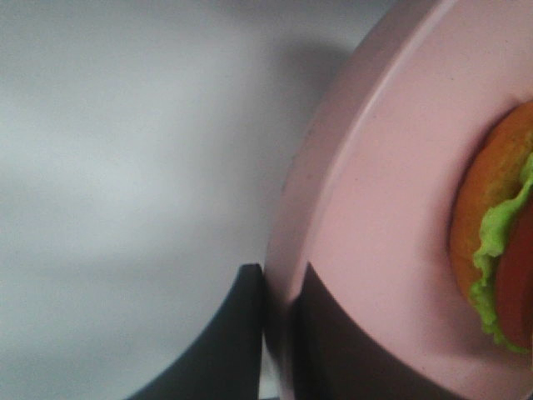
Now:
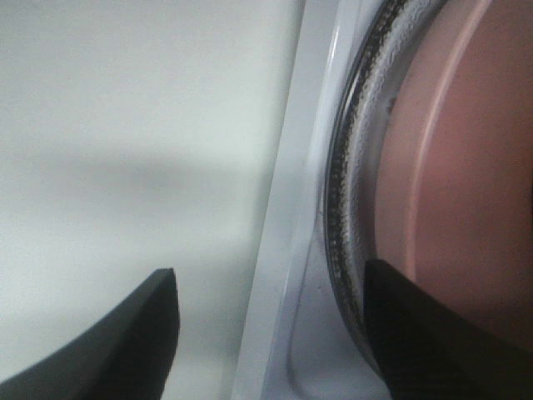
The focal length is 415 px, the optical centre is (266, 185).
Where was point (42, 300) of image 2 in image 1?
[229, 223]
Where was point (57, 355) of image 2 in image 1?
on the gripper
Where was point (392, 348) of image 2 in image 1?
on the gripper
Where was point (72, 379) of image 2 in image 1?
on the gripper
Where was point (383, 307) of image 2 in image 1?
on the gripper
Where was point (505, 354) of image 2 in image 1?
on the gripper
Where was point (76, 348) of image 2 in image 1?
on the gripper
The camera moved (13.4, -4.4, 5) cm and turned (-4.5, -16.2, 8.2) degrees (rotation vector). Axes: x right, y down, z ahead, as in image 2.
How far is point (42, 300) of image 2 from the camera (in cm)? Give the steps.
Match in image 1: (229, 223)
Lens distortion: small
With the camera's turn undone = (229, 223) rotated by (4.5, 16.2, -8.2) degrees = (351, 187)
Parallax in x = 351 − 42 = 309 px
Pixels from centre = 351 − 266 = 85 px
Depth = (focal length × move right − pixels from centre × move ahead) ÷ parallax = (415 × 13.4 − 85 × 5) ÷ 309 = (5561 − 425) ÷ 309 = 5136 ÷ 309 = 16.6 cm
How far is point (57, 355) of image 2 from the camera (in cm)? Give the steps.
Match in image 1: it moves with the camera, so can't triangulate
Depth by eye ≈ 7.7 cm
